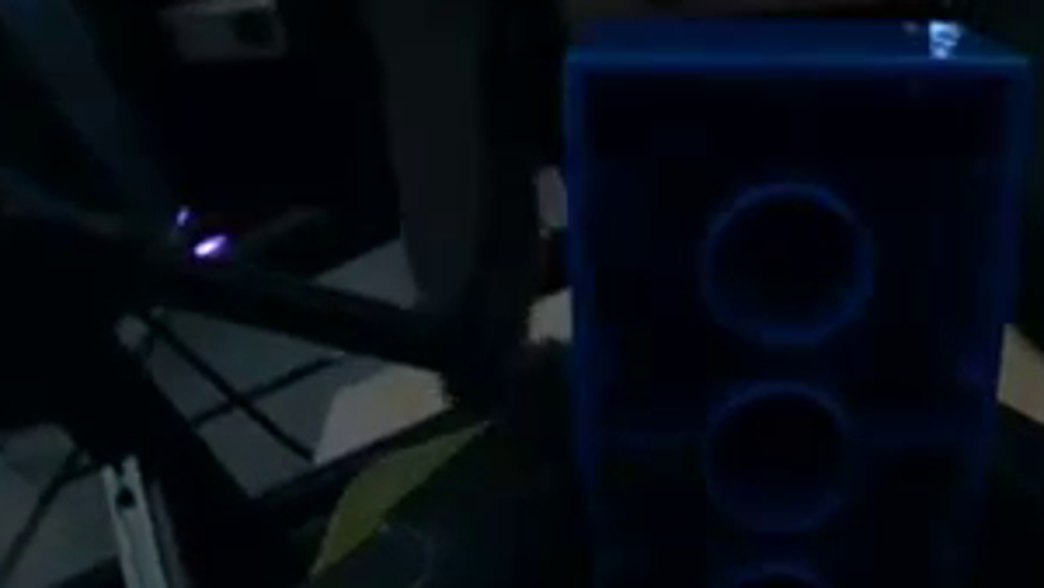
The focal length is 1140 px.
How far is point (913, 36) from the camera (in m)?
0.083
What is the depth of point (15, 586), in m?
2.616
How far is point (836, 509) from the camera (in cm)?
8.0
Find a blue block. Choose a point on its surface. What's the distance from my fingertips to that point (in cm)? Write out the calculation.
Where the fingertips would meet: pixel (772, 425), depth ≈ 10.9 cm
Blue block: pixel (795, 151), depth ≈ 7.7 cm
Forward = object depth − fingertip depth = 7.7 − 10.9 = -3.2 cm
Right of the fingertips ≈ -0.2 cm
Down from the fingertips ≈ -2.4 cm
Total distance = √(forward² + right² + down²) = √((-3.2)² + (-0.2)² + (-2.4)²) = 4.0 cm
